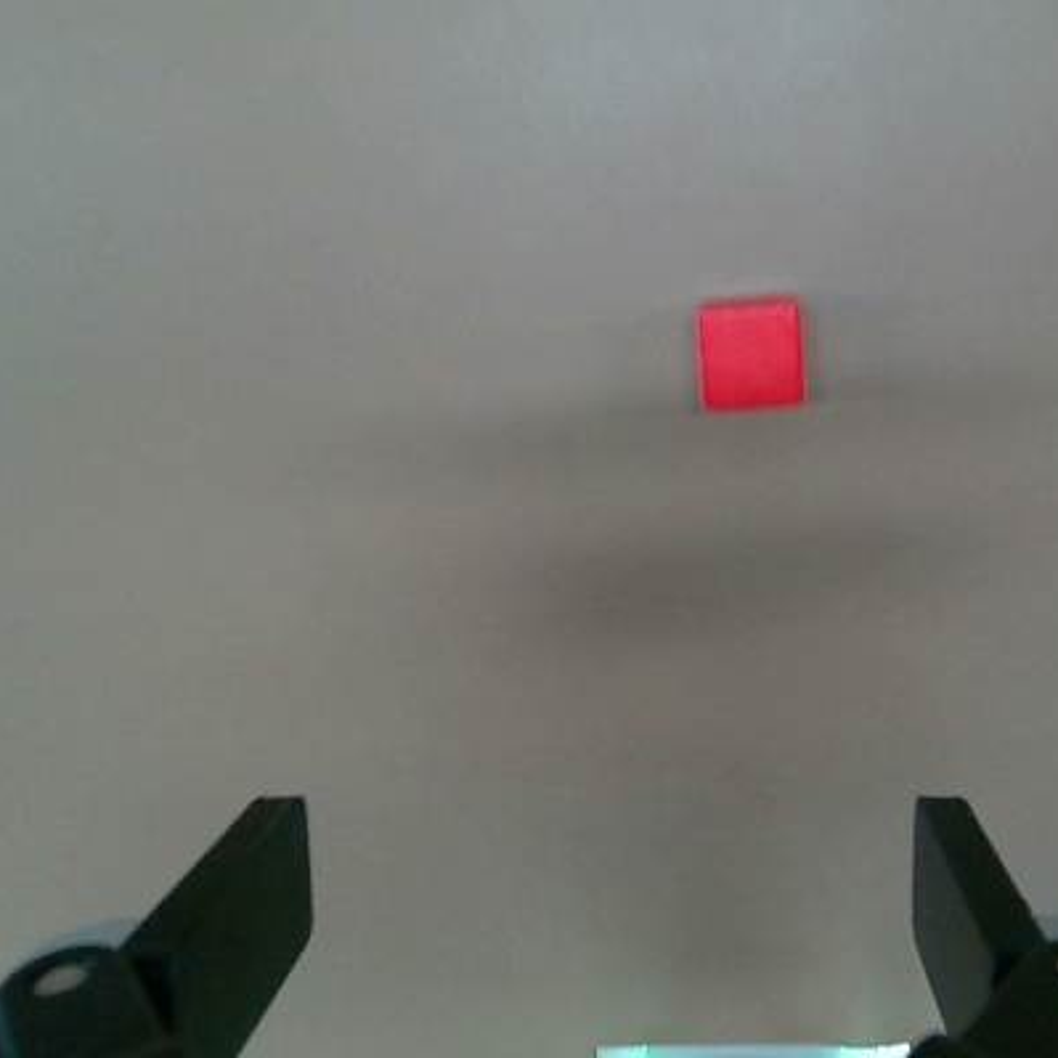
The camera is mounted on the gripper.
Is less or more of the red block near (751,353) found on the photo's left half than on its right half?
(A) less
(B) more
A
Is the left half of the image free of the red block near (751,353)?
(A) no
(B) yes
B
